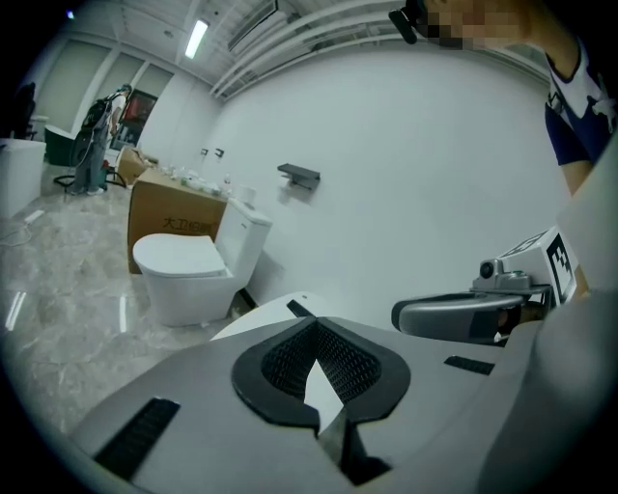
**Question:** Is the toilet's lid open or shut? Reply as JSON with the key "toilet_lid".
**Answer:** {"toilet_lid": "shut"}

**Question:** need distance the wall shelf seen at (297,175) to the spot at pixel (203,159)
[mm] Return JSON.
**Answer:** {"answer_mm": 2924}

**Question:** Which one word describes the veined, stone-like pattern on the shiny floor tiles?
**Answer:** Marbled

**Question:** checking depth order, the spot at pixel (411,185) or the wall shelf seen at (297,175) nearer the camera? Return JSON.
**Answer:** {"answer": "spot at pixel (411,185)"}

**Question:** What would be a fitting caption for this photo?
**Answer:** A gripper's wide-angle view of a bright room with a white toilet by a plain wall.

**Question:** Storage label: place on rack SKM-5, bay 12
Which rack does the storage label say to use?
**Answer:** Rack SKM-5

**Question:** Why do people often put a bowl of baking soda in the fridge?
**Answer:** It helps absorb unpleasant smells.

